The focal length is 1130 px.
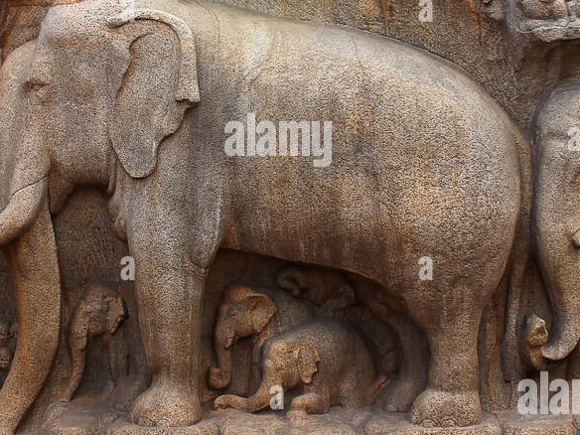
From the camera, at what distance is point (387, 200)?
241 inches

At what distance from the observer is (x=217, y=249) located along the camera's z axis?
248 inches

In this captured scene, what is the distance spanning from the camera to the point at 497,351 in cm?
667

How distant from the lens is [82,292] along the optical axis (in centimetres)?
666

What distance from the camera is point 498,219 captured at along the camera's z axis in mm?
6195

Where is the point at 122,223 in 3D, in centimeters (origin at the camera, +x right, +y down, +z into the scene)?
(-94, 4, 633)

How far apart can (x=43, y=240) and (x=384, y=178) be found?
1964mm

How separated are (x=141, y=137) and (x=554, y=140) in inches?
90.7

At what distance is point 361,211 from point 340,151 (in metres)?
0.34

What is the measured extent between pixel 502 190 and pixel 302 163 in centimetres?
110

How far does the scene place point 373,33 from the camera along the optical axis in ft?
21.3

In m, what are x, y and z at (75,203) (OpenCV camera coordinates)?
(-1.24, -0.08, 6.54)

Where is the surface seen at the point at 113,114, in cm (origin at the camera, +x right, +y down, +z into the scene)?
(-97, -57, 622)

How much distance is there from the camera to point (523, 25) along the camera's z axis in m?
6.24

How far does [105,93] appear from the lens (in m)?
6.23

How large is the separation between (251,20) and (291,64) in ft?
1.30

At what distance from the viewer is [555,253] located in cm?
638

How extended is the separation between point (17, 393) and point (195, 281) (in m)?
1.25
